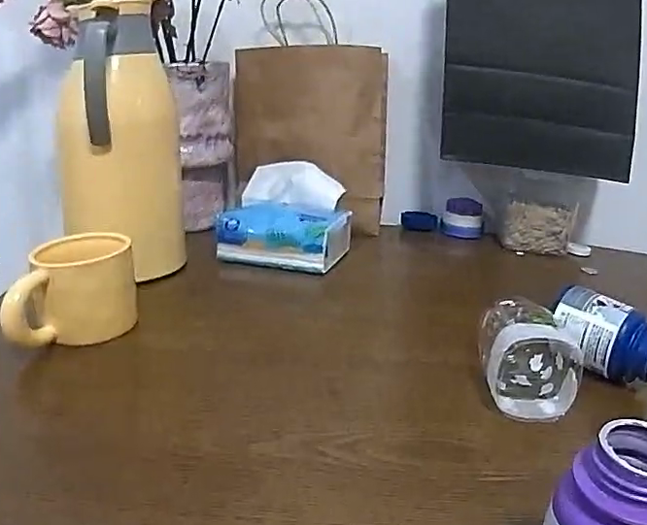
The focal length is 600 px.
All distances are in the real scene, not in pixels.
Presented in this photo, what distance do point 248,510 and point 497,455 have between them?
0.529ft

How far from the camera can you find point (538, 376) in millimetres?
395

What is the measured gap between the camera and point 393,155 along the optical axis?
2.848ft

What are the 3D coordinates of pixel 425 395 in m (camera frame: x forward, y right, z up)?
(0.423, 0.074, -0.095)

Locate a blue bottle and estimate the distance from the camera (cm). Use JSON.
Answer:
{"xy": [610, 336], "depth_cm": 43.1}

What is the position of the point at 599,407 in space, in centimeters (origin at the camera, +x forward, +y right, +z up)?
(41.4, 21.1, -10.2)

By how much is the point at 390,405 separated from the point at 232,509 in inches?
5.84

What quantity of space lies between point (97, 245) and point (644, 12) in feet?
2.650

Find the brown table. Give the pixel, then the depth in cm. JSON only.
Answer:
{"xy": [289, 494], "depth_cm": 31.5}

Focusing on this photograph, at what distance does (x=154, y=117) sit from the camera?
59.2cm

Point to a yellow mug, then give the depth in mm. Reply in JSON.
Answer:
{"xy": [75, 289], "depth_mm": 466}

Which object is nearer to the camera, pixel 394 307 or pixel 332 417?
pixel 332 417

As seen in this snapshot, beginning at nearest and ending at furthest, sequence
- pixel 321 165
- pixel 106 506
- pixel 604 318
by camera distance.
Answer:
pixel 106 506, pixel 604 318, pixel 321 165

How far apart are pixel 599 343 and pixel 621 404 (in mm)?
51

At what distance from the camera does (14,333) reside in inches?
16.99

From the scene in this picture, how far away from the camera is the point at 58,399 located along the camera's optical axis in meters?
0.401

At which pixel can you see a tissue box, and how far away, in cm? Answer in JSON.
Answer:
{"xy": [285, 231], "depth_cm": 65.5}

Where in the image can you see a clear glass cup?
(528, 359)

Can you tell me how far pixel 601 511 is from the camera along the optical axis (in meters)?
0.192

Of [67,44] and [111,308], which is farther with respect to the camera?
[67,44]

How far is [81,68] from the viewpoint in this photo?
564 millimetres

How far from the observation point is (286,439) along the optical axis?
1.201ft
